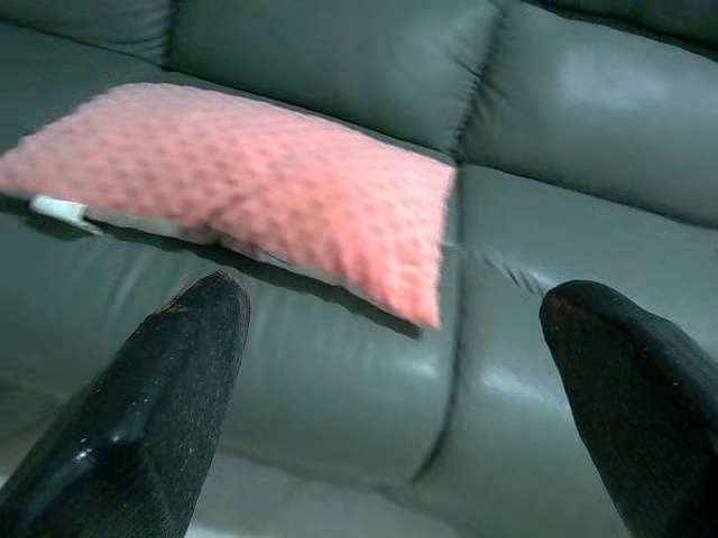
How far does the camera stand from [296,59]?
2.674ft

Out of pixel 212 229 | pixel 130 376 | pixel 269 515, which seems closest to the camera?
pixel 130 376

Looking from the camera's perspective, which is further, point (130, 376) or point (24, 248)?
point (24, 248)

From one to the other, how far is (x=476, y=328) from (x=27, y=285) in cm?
42.9

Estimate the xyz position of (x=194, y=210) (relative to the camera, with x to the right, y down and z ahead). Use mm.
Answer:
(-147, -53, 407)

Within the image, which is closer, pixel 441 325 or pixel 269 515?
pixel 441 325

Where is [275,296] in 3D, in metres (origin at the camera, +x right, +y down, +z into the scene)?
(-0.079, 0.027, 0.433)

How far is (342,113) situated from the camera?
828mm

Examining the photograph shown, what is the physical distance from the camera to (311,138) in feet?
1.505

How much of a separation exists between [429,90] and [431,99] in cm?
1.6

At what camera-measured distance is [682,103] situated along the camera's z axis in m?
0.822

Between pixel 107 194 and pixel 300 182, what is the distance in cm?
17.5

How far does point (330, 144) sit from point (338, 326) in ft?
0.610

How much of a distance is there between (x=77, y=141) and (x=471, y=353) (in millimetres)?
429

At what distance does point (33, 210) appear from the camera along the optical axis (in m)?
0.434

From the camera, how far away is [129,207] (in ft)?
1.338

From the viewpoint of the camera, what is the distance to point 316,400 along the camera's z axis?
418 mm

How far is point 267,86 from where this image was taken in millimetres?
832

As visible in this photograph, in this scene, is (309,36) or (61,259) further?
(309,36)

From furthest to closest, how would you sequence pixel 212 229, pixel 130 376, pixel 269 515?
1. pixel 269 515
2. pixel 212 229
3. pixel 130 376

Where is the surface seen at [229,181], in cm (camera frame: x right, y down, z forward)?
(-11.6, -7.9, 41.0)

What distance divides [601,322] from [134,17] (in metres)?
1.000

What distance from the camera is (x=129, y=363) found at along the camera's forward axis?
2.54 inches
